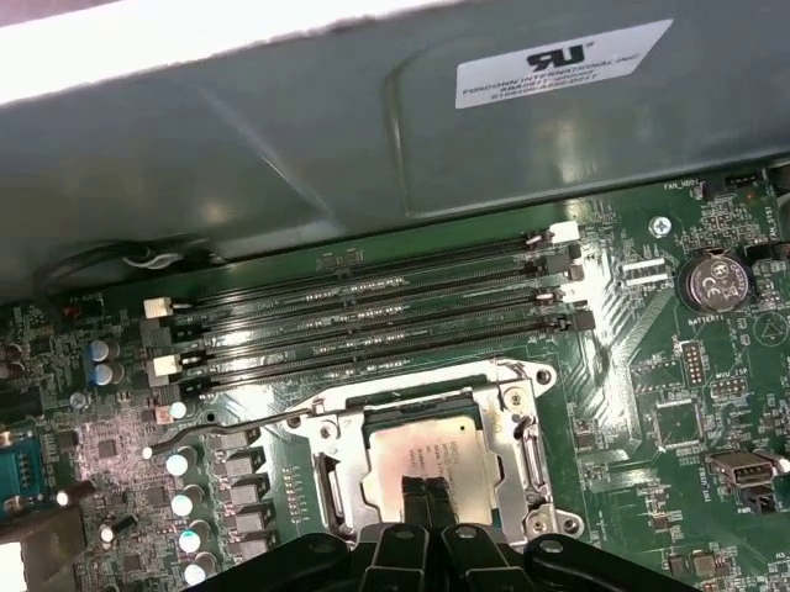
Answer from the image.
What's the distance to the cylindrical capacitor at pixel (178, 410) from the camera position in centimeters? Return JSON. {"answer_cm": 17.8}
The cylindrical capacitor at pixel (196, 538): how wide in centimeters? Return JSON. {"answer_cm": 1.1}
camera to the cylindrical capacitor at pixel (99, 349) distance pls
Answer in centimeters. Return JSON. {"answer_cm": 18.0}
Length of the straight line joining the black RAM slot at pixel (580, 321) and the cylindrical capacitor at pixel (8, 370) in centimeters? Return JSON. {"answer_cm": 21.1}
